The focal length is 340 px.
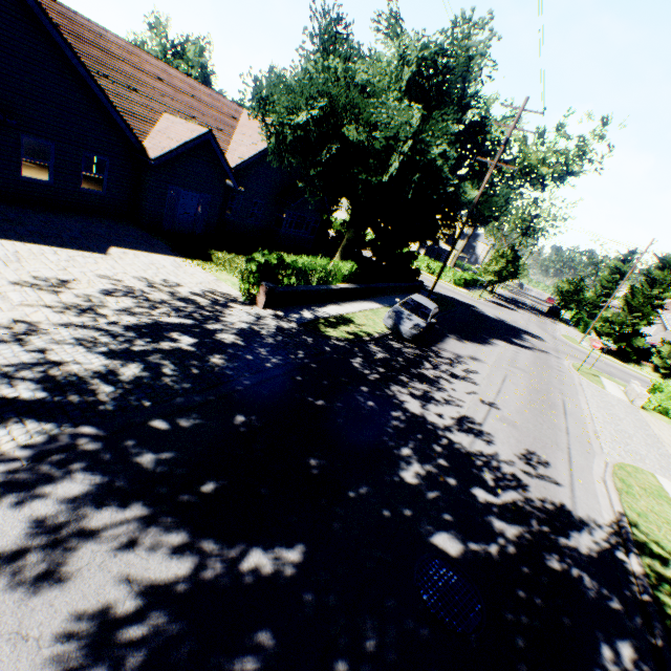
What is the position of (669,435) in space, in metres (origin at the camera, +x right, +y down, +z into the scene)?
(17.32, 5.19, 17.41)

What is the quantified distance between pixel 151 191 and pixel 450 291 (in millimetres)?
29615

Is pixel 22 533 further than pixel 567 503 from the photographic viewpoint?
No

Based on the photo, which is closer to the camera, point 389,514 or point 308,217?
point 389,514

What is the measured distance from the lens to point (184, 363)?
25.6 feet

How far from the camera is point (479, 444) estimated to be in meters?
9.57

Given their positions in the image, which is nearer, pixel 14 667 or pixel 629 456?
pixel 14 667

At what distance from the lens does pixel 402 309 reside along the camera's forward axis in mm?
15922

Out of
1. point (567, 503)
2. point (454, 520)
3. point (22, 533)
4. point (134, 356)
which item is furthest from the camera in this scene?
point (567, 503)

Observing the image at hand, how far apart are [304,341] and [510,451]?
7.12 meters

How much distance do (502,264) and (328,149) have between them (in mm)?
30374

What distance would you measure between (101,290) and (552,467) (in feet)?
46.2

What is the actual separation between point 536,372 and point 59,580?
2100 centimetres

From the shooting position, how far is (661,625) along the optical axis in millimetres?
5980

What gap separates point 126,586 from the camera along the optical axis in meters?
3.81

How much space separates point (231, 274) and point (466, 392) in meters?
11.1

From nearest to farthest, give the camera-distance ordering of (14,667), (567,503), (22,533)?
(14,667) < (22,533) < (567,503)

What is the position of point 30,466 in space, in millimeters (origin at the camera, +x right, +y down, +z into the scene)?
(-4174, 1789, 4598)

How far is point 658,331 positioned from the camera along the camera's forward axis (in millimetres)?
46500

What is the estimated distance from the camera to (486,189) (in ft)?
59.8

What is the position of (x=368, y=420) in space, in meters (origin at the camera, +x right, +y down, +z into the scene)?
(0.84, 2.18, 8.55)

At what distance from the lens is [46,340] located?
6930mm

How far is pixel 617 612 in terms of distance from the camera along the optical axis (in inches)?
237
